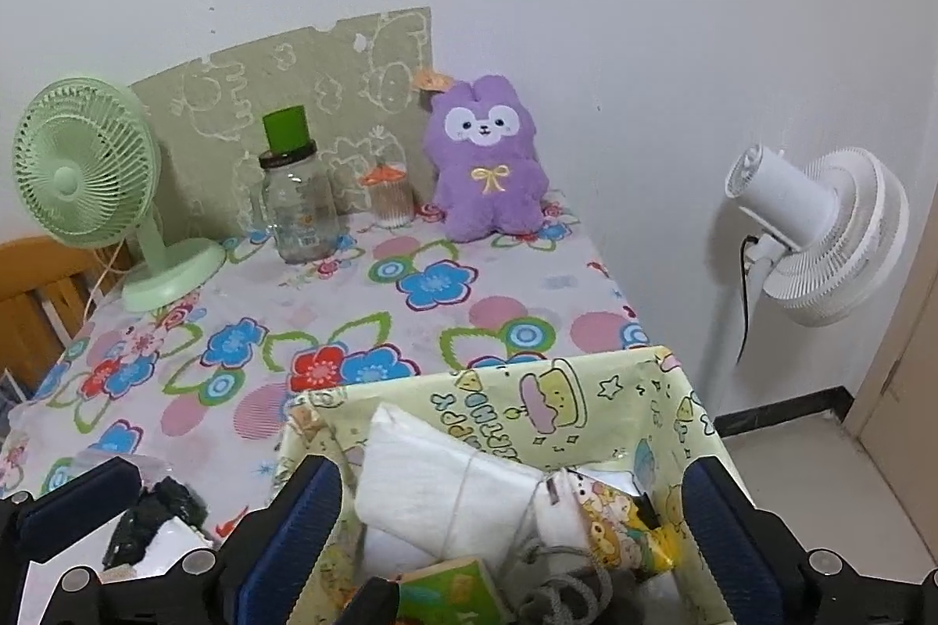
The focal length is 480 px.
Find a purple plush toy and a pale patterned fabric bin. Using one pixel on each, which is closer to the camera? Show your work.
Purple plush toy: pixel (490, 186), depth ≈ 53.2 cm
Pale patterned fabric bin: pixel (629, 408), depth ≈ 25.5 cm
Comparison: 25.5 < 53.2
Closer to the camera: pale patterned fabric bin
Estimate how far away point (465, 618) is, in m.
0.187
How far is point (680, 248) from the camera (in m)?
0.787
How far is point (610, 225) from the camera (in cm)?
74.2
